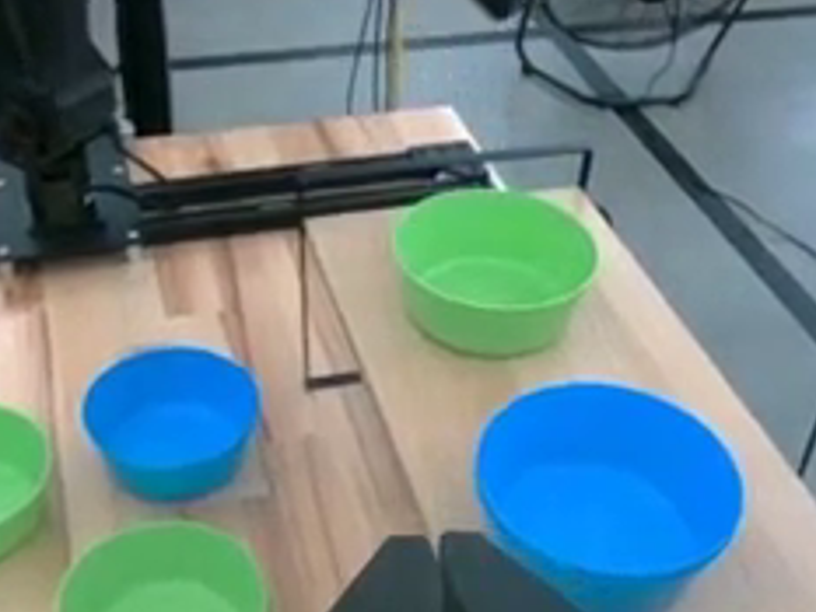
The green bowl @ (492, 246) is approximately 11.1 centimeters in width.
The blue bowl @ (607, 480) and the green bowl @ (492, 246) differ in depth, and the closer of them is the blue bowl.
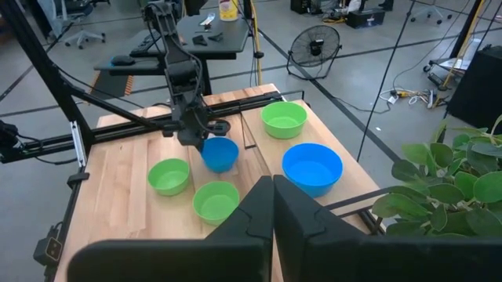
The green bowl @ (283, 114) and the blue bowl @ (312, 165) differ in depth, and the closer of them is the blue bowl.
